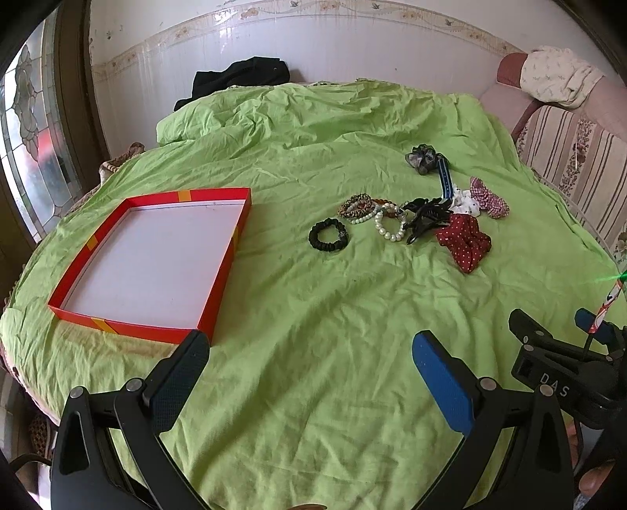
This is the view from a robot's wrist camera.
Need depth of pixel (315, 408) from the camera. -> roughly 15.8 centimeters
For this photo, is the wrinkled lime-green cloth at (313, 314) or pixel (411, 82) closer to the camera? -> the wrinkled lime-green cloth at (313, 314)
